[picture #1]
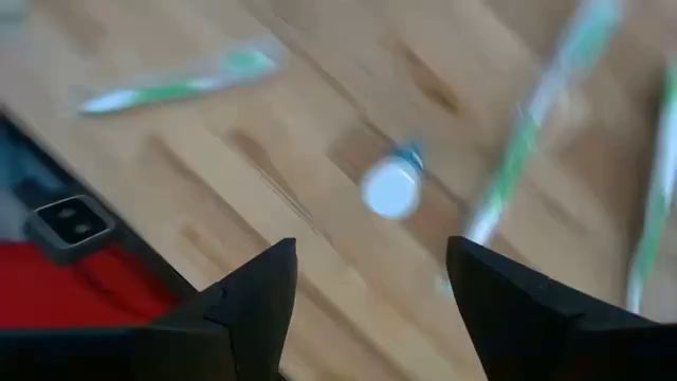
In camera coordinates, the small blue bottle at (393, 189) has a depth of 0.142 m.
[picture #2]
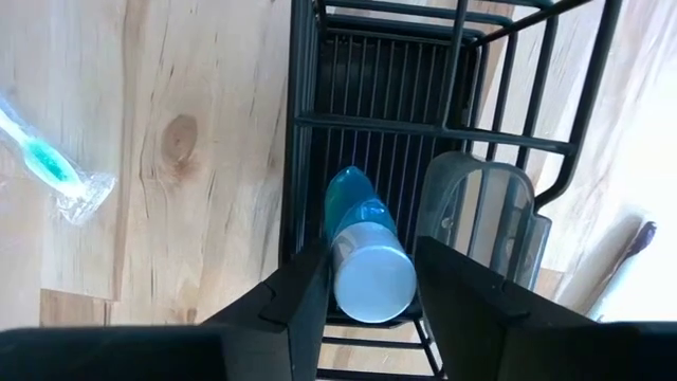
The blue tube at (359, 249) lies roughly 0.024 m from the fingertips.
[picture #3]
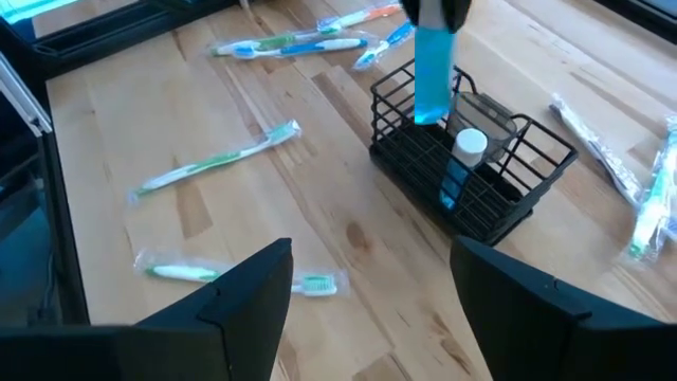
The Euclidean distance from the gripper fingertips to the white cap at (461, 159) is 0.177 m.
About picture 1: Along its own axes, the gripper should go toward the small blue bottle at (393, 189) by 0.009 m right and 0.006 m up.
